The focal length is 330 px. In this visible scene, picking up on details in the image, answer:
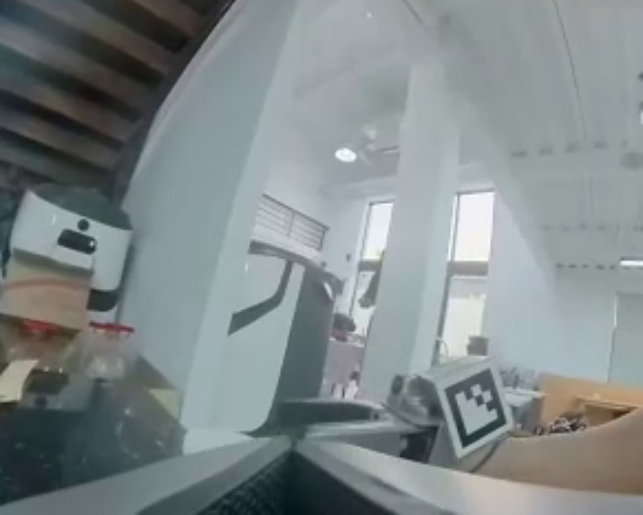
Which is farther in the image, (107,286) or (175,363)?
(107,286)

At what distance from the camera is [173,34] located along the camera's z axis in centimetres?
149.0

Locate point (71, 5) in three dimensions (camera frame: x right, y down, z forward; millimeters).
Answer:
(-1214, -1286, 1194)

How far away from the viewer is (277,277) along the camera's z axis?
4.554ft

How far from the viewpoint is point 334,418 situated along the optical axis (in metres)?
0.308

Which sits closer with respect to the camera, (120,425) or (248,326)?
(120,425)

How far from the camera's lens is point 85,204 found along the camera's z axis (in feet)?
3.955

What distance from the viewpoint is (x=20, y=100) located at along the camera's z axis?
1.413 m

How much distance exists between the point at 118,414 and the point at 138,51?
1.835m

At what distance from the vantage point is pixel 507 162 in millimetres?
2697

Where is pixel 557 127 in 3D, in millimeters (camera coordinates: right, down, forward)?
(1833, -1015, 2247)

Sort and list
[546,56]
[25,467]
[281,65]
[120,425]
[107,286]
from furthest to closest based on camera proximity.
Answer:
[546,56] > [107,286] > [281,65] > [120,425] > [25,467]

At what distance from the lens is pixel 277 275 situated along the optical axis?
4.556 ft

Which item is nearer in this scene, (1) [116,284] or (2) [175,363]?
(2) [175,363]

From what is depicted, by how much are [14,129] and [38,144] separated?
0.194 metres

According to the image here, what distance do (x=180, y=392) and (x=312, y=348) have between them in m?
0.736

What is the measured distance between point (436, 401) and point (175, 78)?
6.582 feet

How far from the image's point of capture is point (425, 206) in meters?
1.504

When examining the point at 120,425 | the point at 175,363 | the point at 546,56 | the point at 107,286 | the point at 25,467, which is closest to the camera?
the point at 25,467

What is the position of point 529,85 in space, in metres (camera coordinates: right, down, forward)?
(1.408, -1.166, 1.960)

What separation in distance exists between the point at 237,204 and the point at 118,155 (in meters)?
1.569

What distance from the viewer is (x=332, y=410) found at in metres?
0.314

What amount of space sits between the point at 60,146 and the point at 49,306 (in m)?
1.374
